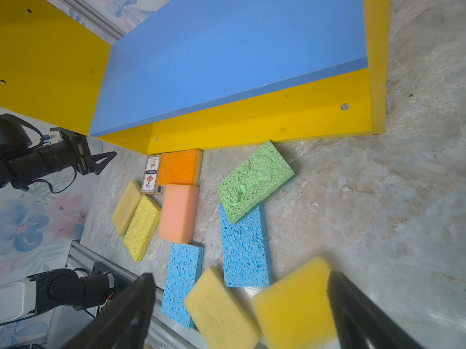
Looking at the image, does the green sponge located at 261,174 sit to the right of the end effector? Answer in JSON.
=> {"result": true}
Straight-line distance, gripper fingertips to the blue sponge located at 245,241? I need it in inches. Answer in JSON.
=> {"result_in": 9}
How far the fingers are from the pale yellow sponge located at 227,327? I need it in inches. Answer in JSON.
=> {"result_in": 10}
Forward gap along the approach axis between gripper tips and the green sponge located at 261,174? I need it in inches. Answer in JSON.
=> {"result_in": 8}
